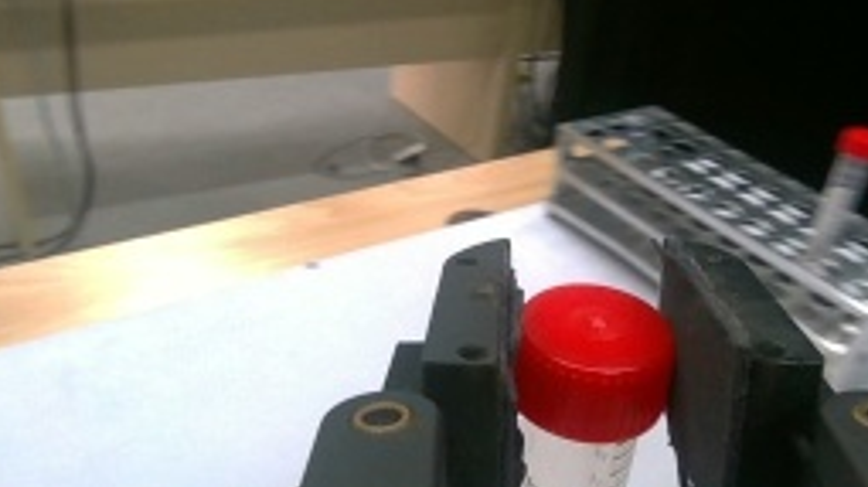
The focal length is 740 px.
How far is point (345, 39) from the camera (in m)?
1.637
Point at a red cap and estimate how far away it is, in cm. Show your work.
Position in the image: (597, 349)
Endpoints: (593, 287), (593, 441)
Size in the image = 441 - 287 = 154 px
Physical size ≈ 2.2 cm
Depth = focal length × physical size / size in the image = 740 × 2.2 / 154 = 10.6 cm
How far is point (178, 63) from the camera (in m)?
1.457
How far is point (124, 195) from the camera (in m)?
1.772
